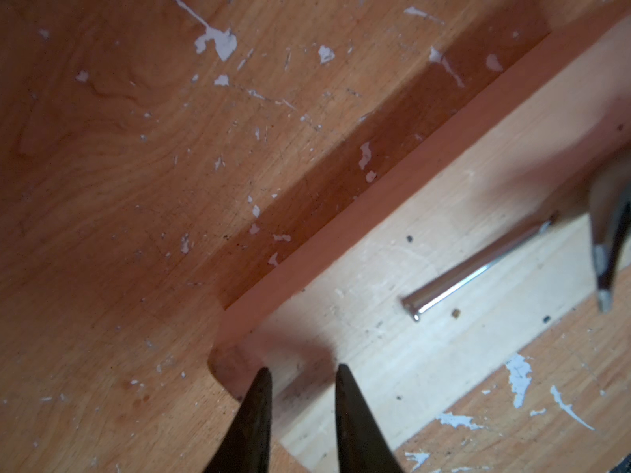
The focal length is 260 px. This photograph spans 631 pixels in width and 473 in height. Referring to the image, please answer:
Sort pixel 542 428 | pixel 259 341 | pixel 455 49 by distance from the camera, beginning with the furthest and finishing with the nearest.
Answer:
pixel 542 428 → pixel 455 49 → pixel 259 341

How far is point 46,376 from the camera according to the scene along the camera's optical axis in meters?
0.12

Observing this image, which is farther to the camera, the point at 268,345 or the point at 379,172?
the point at 379,172

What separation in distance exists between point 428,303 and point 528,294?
0.04 meters

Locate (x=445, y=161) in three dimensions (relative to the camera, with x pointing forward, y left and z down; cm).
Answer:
(9.3, -4.5, -2.4)

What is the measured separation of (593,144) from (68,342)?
22.9cm

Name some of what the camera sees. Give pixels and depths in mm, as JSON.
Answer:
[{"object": "pale wooden block", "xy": [432, 369], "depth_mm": 106}, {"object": "nail", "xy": [480, 266], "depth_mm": 98}]

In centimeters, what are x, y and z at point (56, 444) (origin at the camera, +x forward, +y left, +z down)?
(13.2, 13.2, 9.9)

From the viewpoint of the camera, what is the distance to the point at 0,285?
112 millimetres

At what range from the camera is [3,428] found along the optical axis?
0.13 m

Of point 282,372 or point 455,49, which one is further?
point 455,49

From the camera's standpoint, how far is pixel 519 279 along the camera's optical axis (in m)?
0.10

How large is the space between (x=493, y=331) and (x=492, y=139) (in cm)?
6.7

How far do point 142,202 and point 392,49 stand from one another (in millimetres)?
127

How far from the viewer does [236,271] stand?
12.7 cm

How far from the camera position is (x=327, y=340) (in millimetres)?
97

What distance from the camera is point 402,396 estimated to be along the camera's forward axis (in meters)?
0.11

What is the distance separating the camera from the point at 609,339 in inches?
6.72
